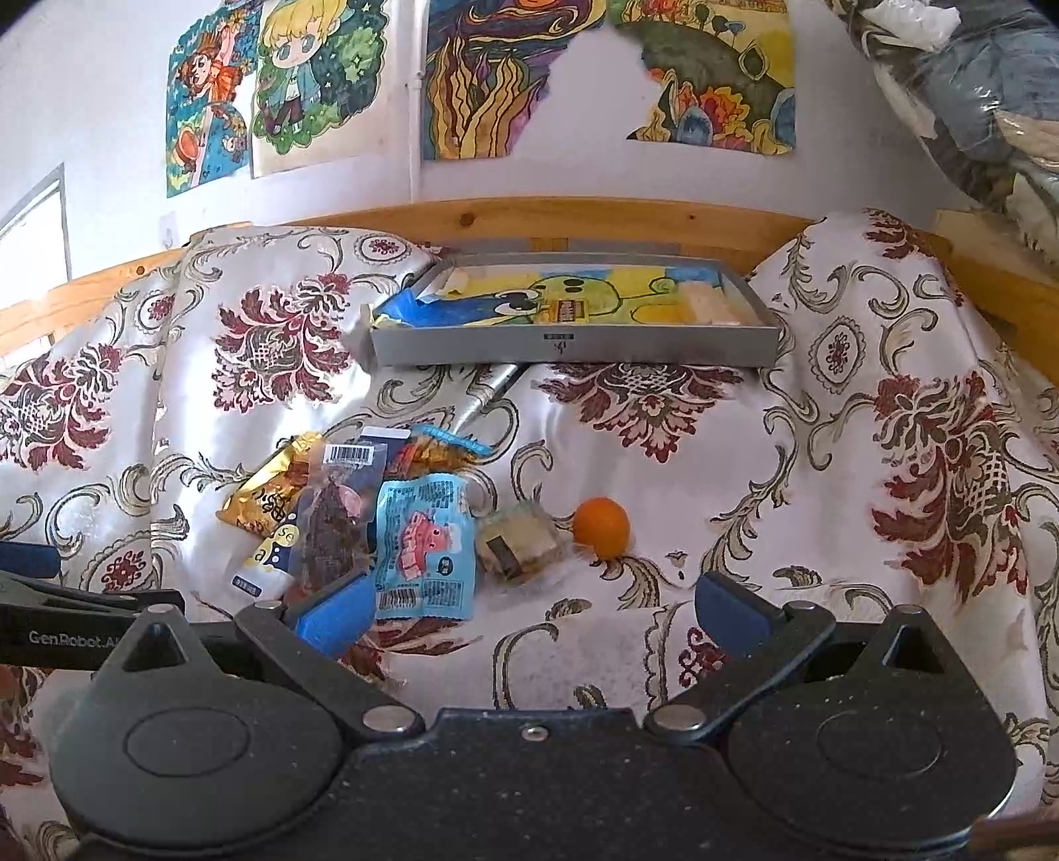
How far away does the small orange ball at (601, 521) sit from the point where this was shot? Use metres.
Roughly 0.278 metres from the viewpoint.

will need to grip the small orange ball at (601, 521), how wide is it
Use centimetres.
3.7 centimetres

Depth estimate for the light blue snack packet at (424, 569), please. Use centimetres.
Approximately 26.2 centimetres.

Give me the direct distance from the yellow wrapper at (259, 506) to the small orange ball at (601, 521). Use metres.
0.225 metres or so.

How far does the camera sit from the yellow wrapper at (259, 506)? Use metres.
Around 0.297 metres.

